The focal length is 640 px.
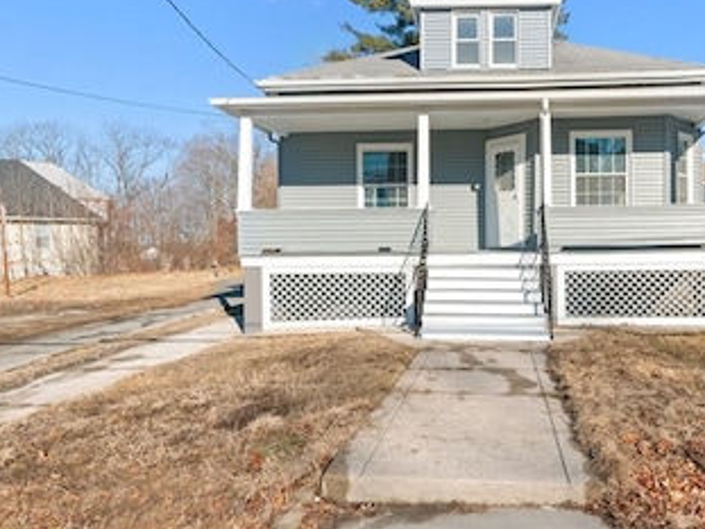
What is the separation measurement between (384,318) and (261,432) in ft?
18.5

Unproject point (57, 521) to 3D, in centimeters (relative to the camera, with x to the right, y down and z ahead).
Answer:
(-153, 137, 379)

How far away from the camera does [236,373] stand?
7.31 m

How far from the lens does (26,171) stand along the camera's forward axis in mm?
39186

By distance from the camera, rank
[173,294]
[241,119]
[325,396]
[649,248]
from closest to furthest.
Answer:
[325,396], [649,248], [241,119], [173,294]

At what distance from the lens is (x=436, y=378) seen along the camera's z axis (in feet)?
21.5

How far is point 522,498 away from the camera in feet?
12.1

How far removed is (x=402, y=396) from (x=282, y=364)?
7.15 ft

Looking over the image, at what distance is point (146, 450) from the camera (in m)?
4.84

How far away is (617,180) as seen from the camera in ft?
38.4

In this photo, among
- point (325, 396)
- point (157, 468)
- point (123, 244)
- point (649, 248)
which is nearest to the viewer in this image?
point (157, 468)

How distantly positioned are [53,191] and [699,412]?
39069 mm

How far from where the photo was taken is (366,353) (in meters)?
7.98

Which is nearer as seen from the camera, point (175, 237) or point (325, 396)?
point (325, 396)

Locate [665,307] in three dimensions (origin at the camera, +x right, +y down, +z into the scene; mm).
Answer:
(4960, 685, 9474)

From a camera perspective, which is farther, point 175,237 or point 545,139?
point 175,237

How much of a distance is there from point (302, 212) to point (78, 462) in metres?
6.28

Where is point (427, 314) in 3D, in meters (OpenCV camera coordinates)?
(1.15, 0.73, 9.39)

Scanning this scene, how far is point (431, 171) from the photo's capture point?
12.9 meters

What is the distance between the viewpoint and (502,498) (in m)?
3.70

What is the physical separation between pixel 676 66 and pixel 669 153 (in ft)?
5.88

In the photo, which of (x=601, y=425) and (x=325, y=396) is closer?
(x=601, y=425)

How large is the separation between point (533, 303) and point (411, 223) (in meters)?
2.41
